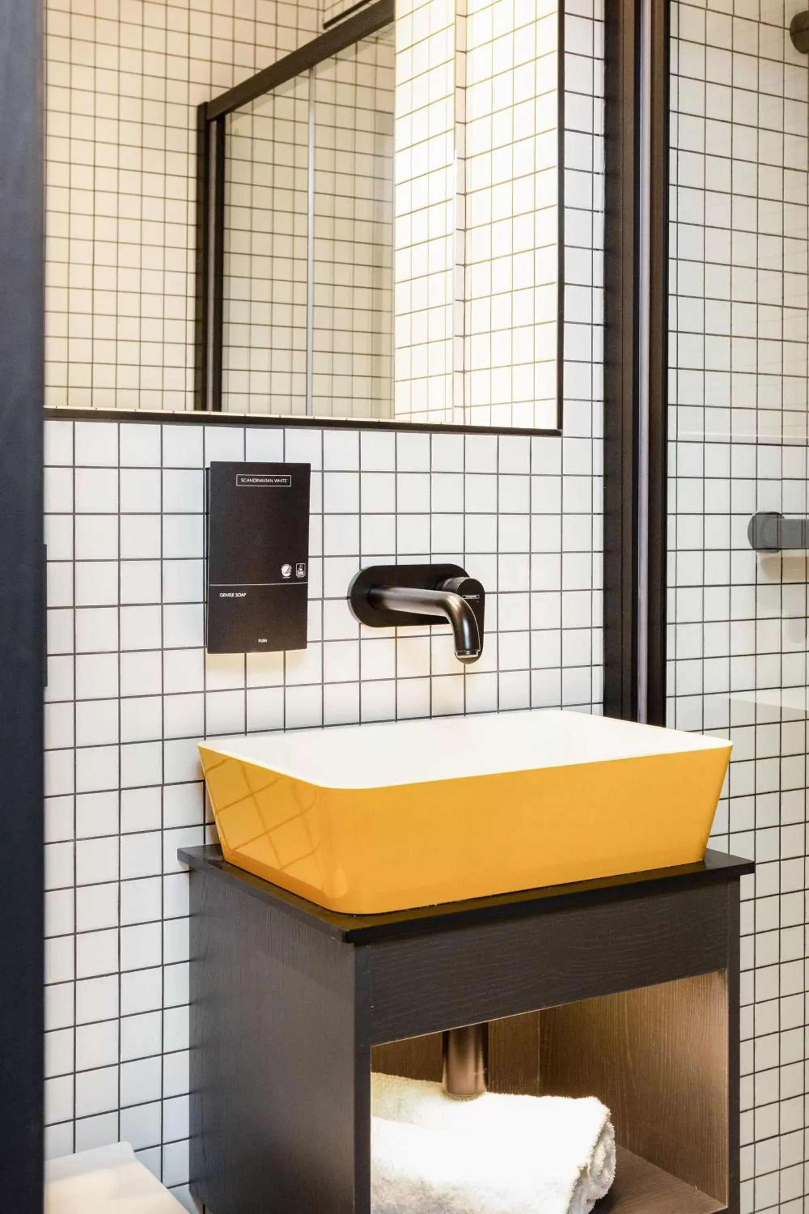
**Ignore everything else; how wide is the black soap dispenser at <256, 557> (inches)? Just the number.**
5

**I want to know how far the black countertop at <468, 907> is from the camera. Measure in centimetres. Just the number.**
184

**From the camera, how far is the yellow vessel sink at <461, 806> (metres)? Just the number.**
1.83

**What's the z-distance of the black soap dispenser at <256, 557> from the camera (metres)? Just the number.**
2.08

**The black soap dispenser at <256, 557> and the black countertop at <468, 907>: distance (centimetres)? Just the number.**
50

